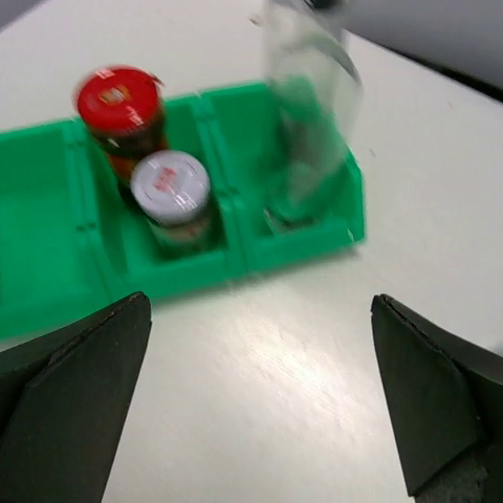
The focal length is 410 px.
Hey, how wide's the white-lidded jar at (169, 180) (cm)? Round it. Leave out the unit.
6
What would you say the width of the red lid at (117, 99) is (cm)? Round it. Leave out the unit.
6
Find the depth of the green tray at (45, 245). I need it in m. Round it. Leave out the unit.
0.41
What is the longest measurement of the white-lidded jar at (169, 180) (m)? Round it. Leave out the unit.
0.08
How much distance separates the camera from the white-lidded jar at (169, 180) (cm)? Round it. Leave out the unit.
33
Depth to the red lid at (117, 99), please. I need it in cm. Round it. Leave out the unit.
32
